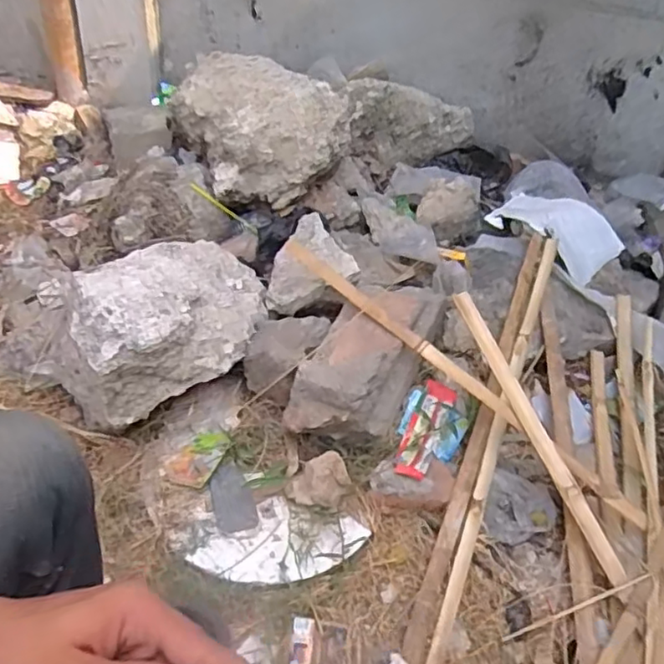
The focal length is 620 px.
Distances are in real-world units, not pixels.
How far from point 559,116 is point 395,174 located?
43.0cm

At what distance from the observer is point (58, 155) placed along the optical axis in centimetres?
141.2

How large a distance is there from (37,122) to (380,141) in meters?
0.81

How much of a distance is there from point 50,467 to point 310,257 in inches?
28.17

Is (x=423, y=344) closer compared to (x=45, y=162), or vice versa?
(x=423, y=344)

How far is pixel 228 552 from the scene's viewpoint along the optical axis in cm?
88.4

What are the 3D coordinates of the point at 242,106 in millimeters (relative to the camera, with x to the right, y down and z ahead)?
(-176, -440, 1212)

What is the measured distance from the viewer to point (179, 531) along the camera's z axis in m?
0.89

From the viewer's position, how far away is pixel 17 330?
3.427ft

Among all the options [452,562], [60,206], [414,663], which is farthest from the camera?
[60,206]

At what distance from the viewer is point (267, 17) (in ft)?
4.75

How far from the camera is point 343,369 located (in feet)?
3.14

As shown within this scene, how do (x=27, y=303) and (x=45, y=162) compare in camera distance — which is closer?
(x=27, y=303)

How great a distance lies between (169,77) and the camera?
64.03 inches

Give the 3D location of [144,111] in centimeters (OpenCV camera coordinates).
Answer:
(-43.7, -51.3, 144.5)

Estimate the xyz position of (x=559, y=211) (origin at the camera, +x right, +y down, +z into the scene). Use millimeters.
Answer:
(493, -262, 1348)

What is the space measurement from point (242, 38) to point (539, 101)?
0.73 meters

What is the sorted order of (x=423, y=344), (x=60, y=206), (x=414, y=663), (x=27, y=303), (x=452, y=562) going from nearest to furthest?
1. (x=414, y=663)
2. (x=452, y=562)
3. (x=423, y=344)
4. (x=27, y=303)
5. (x=60, y=206)

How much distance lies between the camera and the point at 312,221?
1155 mm

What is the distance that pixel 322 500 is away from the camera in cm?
92.4

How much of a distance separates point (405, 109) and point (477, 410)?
78.2 centimetres

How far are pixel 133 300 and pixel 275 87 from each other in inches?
22.94

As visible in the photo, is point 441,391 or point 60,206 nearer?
point 441,391
